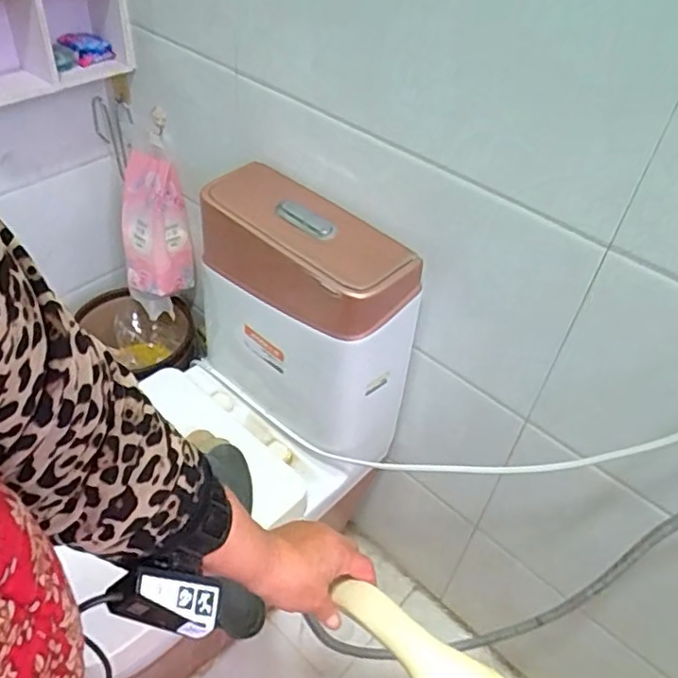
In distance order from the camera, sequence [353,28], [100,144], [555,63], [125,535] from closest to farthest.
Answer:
[125,535] < [555,63] < [353,28] < [100,144]

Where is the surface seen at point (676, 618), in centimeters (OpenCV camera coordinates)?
(46.0, 38.1, 88.7)

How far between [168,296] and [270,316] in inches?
16.10

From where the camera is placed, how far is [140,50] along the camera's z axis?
3.565ft

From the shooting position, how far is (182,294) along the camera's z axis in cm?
137.7

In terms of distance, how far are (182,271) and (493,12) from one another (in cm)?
86.1

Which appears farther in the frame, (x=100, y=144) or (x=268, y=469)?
(x=100, y=144)

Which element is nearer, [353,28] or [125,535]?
[125,535]

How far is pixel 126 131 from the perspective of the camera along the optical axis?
1.22 meters

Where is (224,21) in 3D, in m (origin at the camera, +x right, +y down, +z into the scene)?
(-0.190, -0.527, 0.997)

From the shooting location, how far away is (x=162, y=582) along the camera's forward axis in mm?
383

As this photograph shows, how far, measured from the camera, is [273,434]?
1.07 m

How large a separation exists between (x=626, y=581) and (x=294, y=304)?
0.61 m

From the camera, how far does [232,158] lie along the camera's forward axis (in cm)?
107.1

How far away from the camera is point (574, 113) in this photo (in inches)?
25.19

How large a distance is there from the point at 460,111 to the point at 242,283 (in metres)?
0.39

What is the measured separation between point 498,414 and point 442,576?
1.449 ft

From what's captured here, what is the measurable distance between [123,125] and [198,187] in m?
0.21

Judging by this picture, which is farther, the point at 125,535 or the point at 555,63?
the point at 555,63

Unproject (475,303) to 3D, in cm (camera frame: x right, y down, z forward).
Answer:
(18.8, -5.1, 86.9)

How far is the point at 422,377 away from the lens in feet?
3.30

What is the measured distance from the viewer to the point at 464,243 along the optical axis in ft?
2.69

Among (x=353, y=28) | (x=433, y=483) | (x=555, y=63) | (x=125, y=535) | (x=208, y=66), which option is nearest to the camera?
(x=125, y=535)
